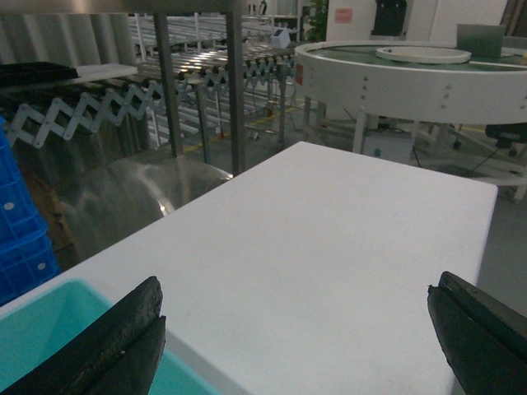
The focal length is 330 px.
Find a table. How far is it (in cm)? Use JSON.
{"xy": [329, 239], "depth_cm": 56.2}
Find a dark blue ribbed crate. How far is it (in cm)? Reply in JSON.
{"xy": [21, 239], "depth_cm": 47.7}
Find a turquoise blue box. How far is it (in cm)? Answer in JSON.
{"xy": [45, 329], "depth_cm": 31.4}
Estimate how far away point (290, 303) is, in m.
0.437
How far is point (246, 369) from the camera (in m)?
0.354
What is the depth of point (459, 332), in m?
0.088
